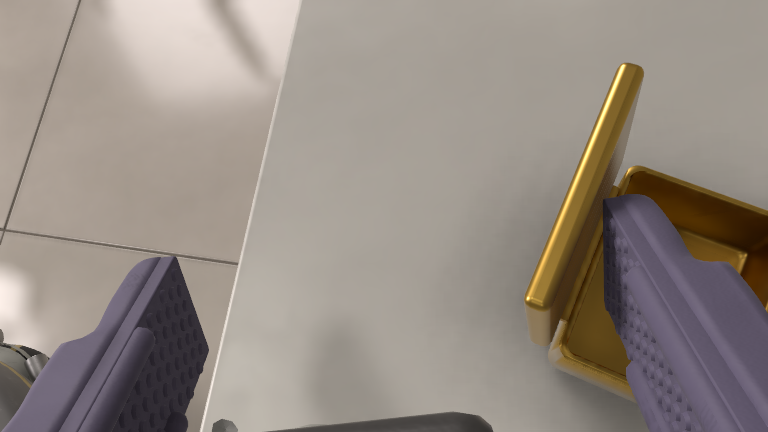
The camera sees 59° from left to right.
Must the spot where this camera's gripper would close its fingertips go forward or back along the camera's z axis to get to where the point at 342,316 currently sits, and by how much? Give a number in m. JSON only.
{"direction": "forward", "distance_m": 0.063}

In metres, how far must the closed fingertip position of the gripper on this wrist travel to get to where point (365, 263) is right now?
0.068

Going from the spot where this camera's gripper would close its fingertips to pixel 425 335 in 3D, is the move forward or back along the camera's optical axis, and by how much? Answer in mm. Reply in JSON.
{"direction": "forward", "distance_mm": 58}

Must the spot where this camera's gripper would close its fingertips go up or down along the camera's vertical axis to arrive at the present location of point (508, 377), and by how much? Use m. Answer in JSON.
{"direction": "down", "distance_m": 0.035}

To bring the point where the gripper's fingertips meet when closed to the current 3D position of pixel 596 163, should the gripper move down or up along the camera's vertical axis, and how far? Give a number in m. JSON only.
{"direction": "up", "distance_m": 0.025}

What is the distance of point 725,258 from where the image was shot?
20.9 cm

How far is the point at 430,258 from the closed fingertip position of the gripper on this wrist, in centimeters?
6.6

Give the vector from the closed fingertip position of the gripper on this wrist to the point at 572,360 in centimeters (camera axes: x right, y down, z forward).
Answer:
(4.7, 2.3, 2.0)

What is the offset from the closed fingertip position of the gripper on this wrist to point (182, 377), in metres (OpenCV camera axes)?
(-0.046, 0.021, -0.009)

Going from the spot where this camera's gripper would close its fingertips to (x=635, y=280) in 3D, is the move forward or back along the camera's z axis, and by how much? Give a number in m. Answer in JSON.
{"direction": "back", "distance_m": 0.037}

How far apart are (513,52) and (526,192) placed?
0.052 m

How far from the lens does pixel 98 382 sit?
0.387ft

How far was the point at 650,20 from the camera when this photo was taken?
0.237 metres

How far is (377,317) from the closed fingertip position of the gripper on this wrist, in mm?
64

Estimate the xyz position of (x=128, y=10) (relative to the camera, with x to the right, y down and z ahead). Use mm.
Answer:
(-444, -357, 1186)

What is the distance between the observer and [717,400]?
9.3cm

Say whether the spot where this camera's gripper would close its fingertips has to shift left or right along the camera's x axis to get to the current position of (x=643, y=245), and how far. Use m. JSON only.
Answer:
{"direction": "right", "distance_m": 0.047}

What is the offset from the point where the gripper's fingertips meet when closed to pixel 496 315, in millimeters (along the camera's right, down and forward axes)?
(33, 17, 57)

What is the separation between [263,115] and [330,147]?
88.3 cm

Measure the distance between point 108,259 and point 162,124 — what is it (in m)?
0.233
